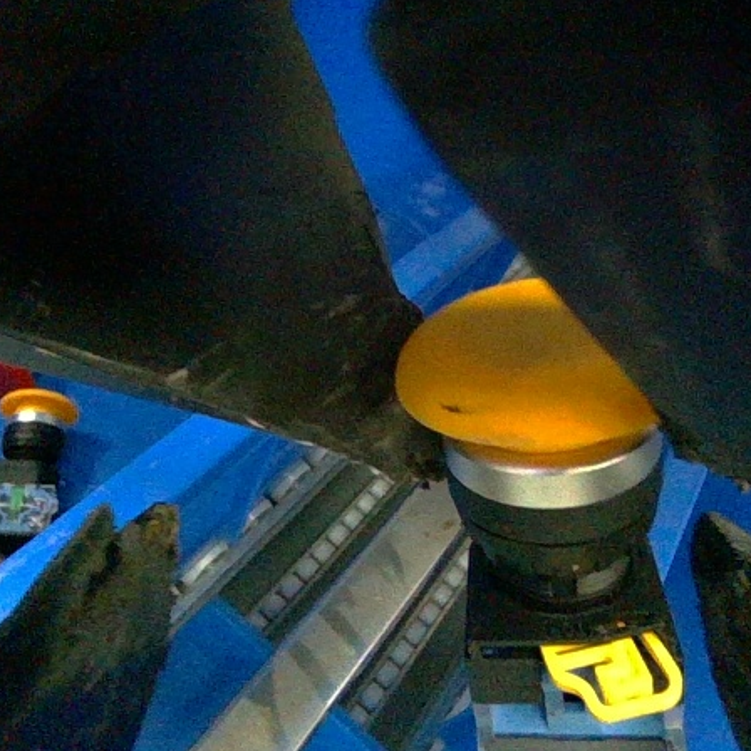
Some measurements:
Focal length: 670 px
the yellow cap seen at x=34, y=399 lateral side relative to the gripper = left
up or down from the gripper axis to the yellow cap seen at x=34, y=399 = down
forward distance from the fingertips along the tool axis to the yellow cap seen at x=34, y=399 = 19.5 cm
